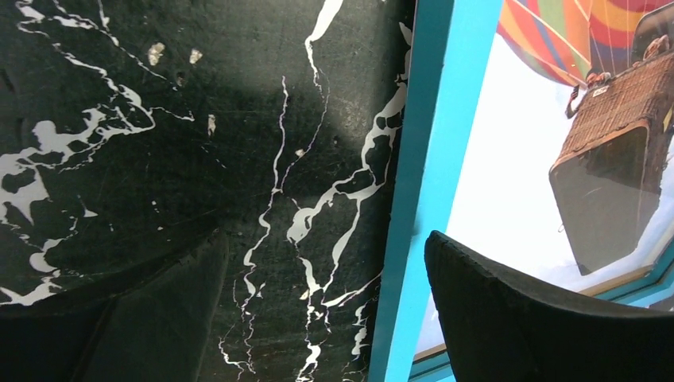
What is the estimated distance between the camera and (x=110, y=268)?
0.142m

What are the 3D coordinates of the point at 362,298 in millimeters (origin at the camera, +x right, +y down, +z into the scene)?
(20, 64, 212)

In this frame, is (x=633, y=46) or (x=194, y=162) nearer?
(x=194, y=162)

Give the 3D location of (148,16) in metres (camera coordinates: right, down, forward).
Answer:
(-0.055, -0.054, 0.103)

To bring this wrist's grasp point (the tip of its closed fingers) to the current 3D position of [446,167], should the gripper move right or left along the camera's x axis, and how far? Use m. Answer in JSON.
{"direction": "right", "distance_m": 0.051}

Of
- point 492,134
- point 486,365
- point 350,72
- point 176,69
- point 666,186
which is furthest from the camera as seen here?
point 666,186

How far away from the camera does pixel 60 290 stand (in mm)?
139

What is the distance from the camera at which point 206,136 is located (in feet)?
0.418

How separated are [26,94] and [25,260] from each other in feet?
0.214

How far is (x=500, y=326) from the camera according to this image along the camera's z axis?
0.276 feet

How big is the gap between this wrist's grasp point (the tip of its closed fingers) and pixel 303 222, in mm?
19

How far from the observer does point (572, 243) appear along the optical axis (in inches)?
10.25

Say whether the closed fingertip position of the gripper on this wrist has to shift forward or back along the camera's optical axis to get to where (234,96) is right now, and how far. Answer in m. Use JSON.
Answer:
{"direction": "back", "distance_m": 0.026}

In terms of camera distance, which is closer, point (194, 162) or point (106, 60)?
point (106, 60)

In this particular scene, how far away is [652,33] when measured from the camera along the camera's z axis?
6.80 inches

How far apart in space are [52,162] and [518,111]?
19.7cm

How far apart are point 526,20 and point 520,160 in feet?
0.245

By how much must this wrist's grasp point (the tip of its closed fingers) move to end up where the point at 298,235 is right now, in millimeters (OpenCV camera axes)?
(-13, 3, 18)

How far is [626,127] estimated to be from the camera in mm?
207

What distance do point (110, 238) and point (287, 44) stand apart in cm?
10.1

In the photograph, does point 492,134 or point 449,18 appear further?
point 492,134

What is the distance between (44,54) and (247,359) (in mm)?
178

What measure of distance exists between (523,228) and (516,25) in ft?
0.437

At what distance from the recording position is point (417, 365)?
26.6 cm

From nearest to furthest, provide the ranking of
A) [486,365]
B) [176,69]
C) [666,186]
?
[486,365] → [176,69] → [666,186]

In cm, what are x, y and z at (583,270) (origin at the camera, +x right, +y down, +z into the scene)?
(21.6, 6.5, 29.0)

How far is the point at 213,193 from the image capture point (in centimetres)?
14.1
